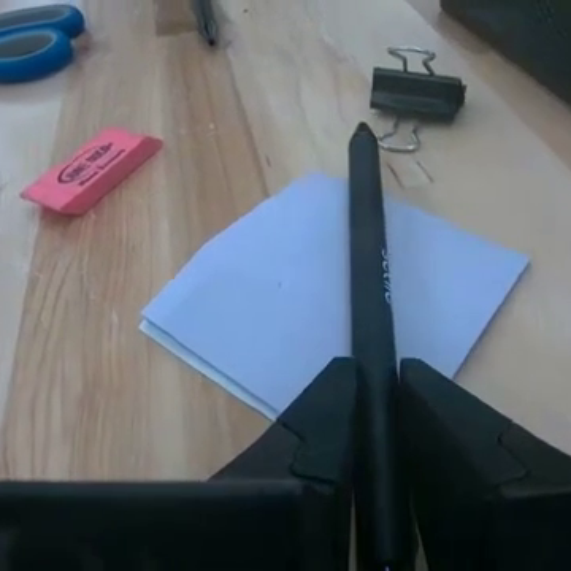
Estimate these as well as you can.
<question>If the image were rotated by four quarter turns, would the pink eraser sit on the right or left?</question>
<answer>left</answer>
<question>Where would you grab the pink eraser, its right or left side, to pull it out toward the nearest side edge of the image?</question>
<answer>left</answer>
